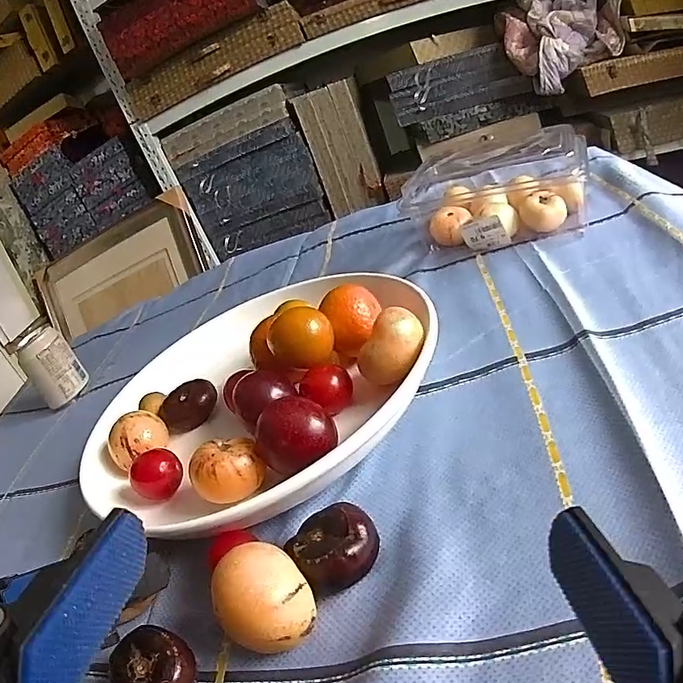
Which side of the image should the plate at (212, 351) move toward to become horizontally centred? right
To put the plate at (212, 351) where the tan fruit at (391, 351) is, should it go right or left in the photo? right
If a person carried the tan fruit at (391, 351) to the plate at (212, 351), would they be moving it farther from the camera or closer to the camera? farther
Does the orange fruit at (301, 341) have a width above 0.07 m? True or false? false
